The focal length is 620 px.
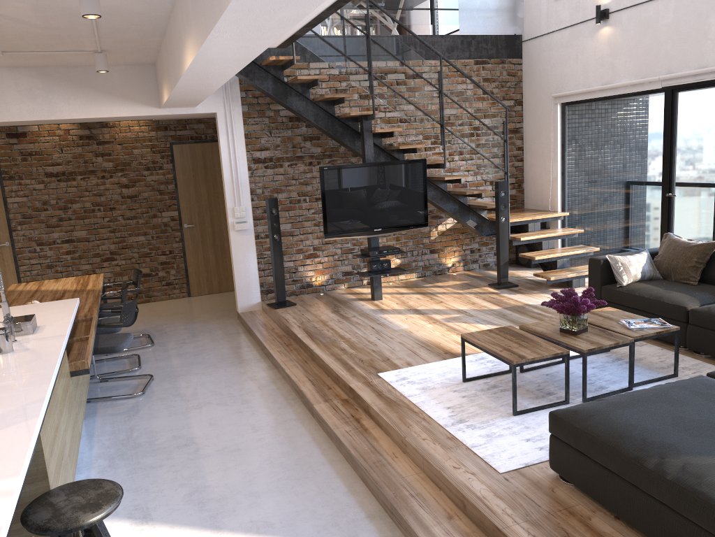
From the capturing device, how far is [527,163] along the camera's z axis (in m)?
8.14

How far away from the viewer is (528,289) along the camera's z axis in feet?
22.8

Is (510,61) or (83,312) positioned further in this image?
(510,61)

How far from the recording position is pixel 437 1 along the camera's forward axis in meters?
7.53

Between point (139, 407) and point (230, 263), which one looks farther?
point (230, 263)

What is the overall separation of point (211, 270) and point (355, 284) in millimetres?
2324

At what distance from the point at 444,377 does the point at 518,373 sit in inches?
20.9

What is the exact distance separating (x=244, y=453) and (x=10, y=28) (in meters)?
3.42

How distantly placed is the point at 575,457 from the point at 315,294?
16.0 feet

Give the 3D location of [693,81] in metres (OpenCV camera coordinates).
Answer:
(3.08, -1.80, 5.66)

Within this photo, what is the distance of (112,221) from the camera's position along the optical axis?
819 cm

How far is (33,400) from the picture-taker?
8.58ft

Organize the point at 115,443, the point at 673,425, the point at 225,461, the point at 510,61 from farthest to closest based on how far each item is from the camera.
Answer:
the point at 510,61
the point at 115,443
the point at 225,461
the point at 673,425

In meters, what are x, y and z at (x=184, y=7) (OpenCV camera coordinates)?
(-1.01, -1.57, 3.60)

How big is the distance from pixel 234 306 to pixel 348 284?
5.01 ft

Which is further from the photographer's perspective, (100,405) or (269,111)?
(269,111)

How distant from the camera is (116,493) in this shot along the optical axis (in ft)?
7.77

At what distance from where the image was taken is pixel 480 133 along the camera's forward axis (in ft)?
22.4

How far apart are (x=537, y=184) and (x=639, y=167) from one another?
166 cm

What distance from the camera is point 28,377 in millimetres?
2917

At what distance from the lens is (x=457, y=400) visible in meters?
4.05

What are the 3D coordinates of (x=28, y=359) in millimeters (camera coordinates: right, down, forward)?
(-1703, 419, 3203)

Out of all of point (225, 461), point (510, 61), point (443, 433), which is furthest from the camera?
point (510, 61)
